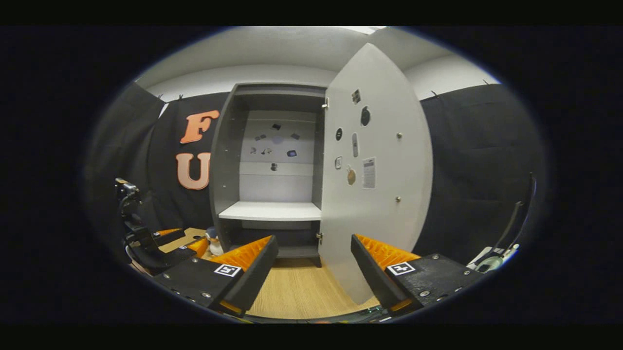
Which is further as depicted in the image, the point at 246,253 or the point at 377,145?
the point at 377,145

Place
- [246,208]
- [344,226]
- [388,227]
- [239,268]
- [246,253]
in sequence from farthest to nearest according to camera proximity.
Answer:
1. [246,208]
2. [344,226]
3. [388,227]
4. [246,253]
5. [239,268]

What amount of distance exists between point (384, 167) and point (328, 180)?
0.282 meters

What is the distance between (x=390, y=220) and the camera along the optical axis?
0.182 meters

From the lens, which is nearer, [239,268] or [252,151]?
[239,268]

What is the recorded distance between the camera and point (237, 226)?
0.743 meters

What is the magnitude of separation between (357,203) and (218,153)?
491 millimetres

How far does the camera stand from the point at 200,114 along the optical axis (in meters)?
0.877

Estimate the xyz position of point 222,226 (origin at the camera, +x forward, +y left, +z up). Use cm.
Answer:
(52.6, 36.5, -22.1)

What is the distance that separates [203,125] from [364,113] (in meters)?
1.160

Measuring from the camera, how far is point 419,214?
0.437ft

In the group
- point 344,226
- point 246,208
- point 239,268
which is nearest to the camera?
point 239,268

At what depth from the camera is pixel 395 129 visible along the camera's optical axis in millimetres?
176

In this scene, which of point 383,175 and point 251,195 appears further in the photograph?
point 251,195

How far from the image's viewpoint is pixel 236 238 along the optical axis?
0.680 m

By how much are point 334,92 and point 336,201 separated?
40.6 cm

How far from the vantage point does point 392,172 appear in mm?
185

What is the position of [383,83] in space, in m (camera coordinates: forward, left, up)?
(0.186, -0.116, 0.176)

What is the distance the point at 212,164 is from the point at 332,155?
15.65 inches

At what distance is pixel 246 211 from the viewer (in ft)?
1.945

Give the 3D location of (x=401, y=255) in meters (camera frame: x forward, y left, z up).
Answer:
(0.087, -0.066, -0.064)

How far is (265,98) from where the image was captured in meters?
0.616

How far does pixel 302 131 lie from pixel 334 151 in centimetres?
49.5
